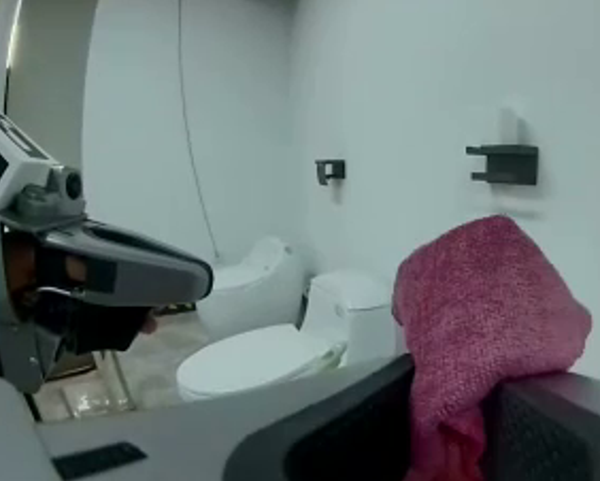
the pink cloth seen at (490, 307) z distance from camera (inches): 3.3
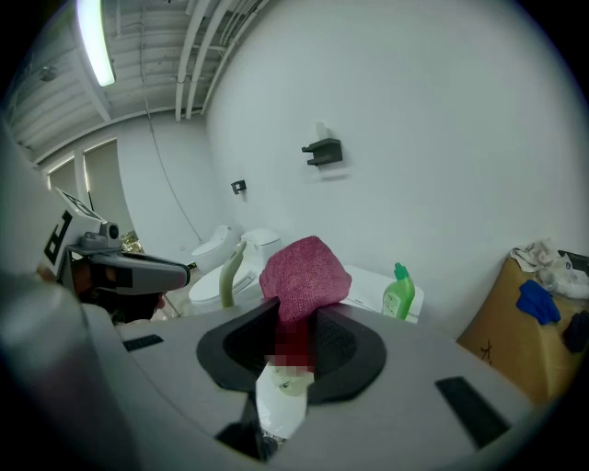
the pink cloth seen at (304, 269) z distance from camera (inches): 3.8
